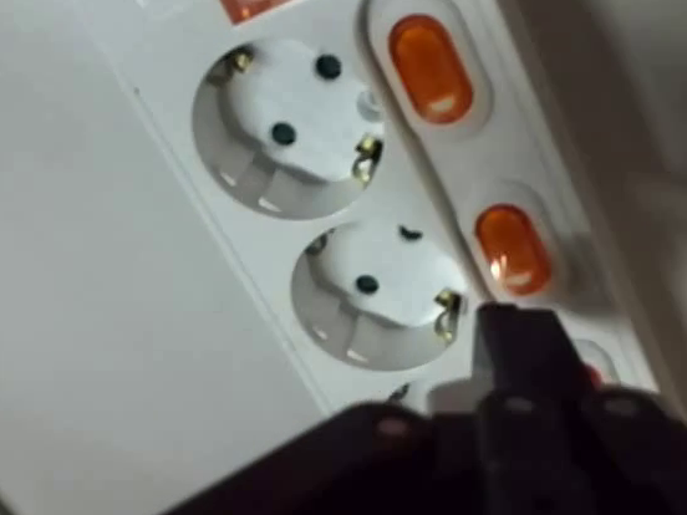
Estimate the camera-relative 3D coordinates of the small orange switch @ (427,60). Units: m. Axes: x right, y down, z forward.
(0.013, -0.039, 0.172)

